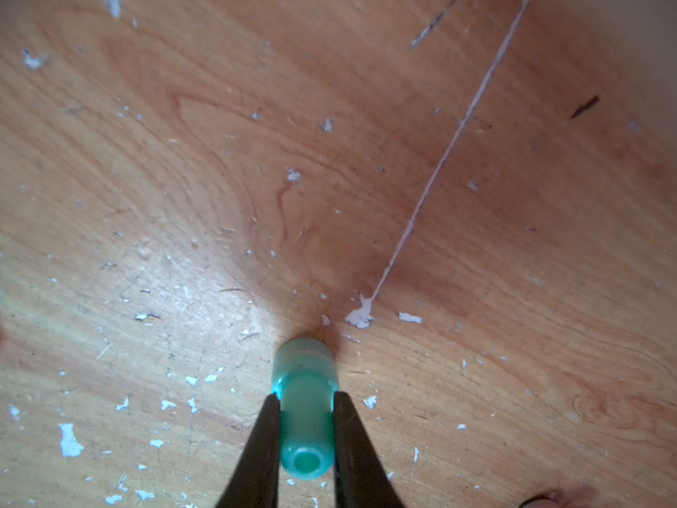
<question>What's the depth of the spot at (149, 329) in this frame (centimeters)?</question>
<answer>~10.4 centimeters</answer>
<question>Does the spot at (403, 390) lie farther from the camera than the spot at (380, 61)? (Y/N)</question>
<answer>Y</answer>
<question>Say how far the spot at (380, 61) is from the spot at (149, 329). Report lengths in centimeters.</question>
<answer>~12.0 centimeters</answer>
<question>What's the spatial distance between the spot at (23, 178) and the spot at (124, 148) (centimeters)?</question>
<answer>~3.4 centimeters</answer>
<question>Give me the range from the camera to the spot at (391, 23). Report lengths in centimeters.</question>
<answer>~8.4 centimeters</answer>
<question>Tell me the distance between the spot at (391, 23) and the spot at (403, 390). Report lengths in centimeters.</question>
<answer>~13.1 centimeters</answer>
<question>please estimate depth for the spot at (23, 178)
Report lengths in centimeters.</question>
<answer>~7.9 centimeters</answer>
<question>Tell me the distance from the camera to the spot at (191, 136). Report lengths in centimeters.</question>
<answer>~8.4 centimeters</answer>
